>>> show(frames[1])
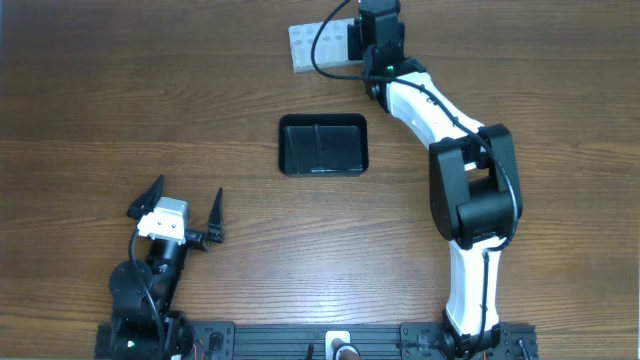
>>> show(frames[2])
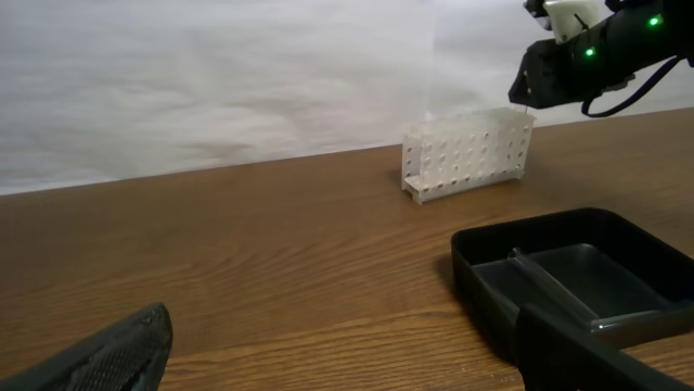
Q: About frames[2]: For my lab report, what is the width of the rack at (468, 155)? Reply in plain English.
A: 107 mm, roughly.
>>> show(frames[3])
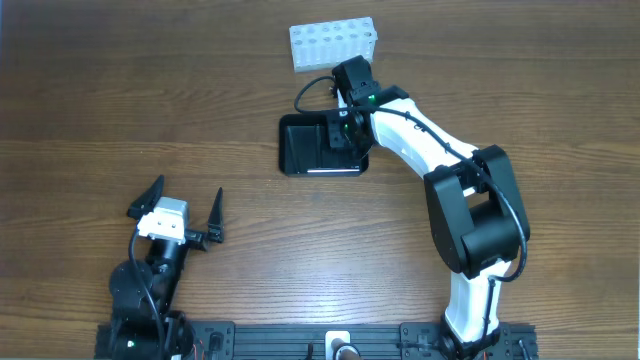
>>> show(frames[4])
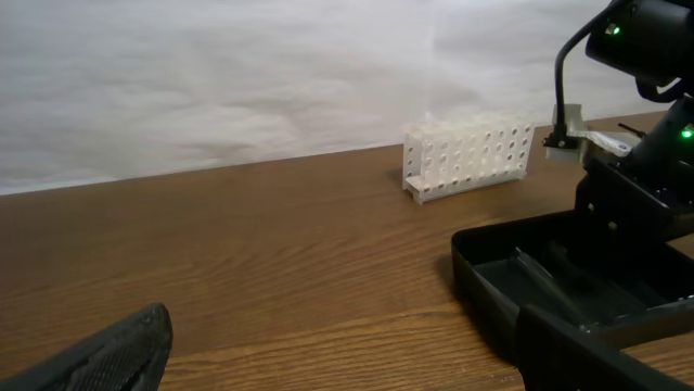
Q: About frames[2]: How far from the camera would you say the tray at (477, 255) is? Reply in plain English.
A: Somewhere near 360 mm.
